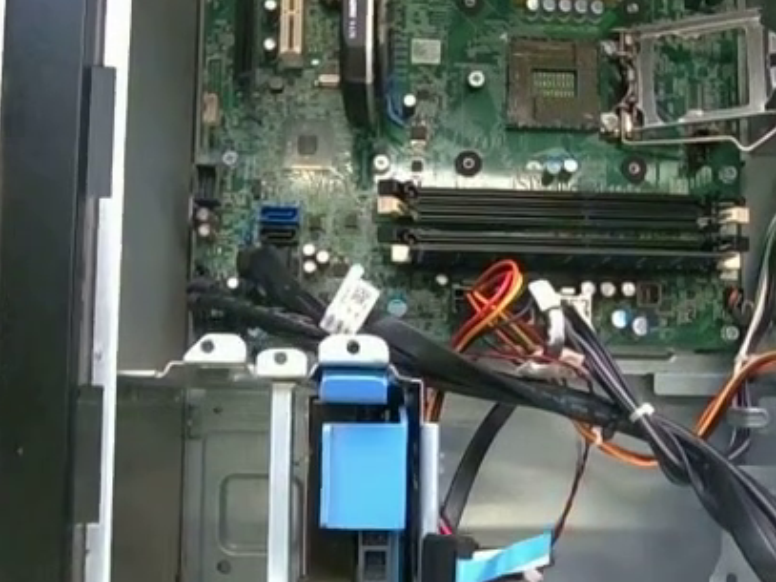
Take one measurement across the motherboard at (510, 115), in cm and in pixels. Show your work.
True size ≈ 23.6 cm
Edge pixels: (198, 103), (739, 125)
Apparent size = √((739 - 198)² + (125 - 103)²) = 541 px
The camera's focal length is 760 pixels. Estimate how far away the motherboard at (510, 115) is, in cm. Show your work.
Depth = focal length · true size / apparent size = 760 · 23.6 / 541 = 33.2 cm
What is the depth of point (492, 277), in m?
0.29
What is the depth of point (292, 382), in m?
0.19
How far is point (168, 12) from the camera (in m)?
0.29
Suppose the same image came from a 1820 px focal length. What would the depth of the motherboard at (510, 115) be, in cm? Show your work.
Depth = focal length · true size / apparent size = 1820 · 23.6 / 541 = 79.4 cm
